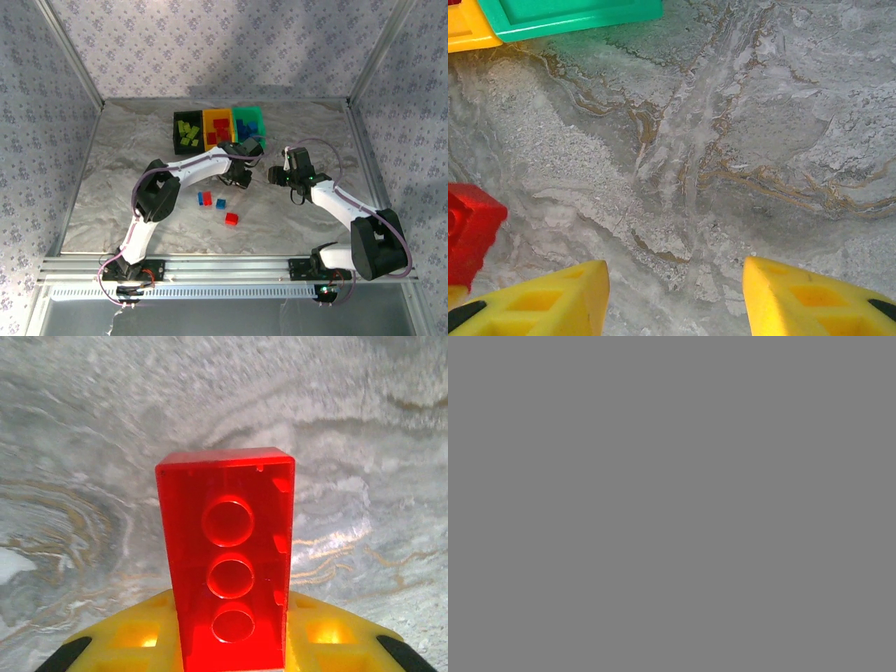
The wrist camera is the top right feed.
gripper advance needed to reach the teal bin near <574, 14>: 0.130 meters
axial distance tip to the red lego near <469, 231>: 0.040 meters
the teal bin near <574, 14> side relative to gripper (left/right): left
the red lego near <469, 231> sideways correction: 0.103 meters left
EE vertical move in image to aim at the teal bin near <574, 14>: up
